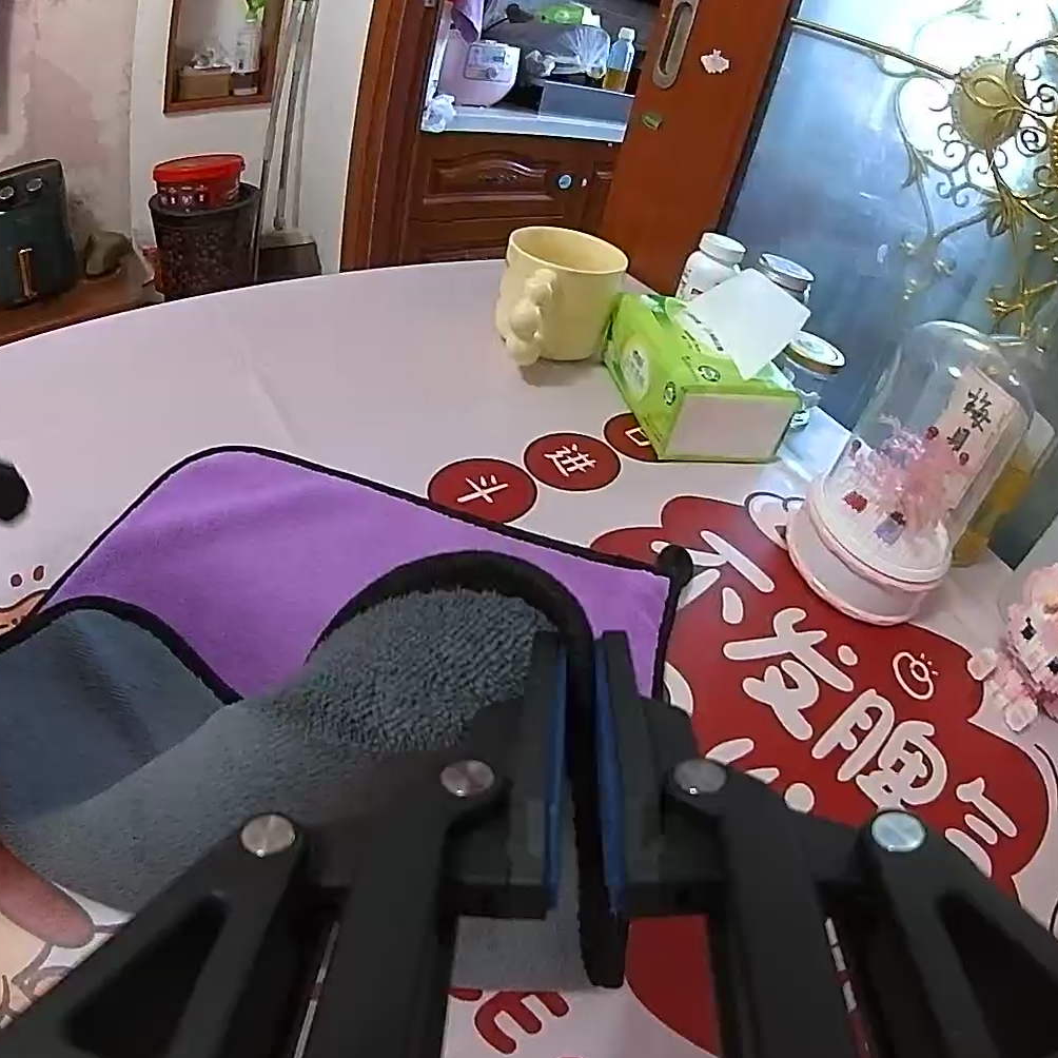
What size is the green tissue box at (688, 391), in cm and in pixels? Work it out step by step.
Physical size ~ 15.0 cm
Endpoints: (609, 337), (775, 451)
Size in the image = sqrt((775 - 609)**2 + (451 - 337)**2) = 201 px
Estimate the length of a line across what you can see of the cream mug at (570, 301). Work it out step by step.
Physical size ~ 8.5 cm
Endpoints: (500, 289), (611, 309)
Size in the image = sqrt((611 - 500)**2 + (309 - 289)**2) = 113 px
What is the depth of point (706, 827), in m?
0.07
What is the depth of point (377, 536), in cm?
31.4
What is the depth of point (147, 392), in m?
0.36
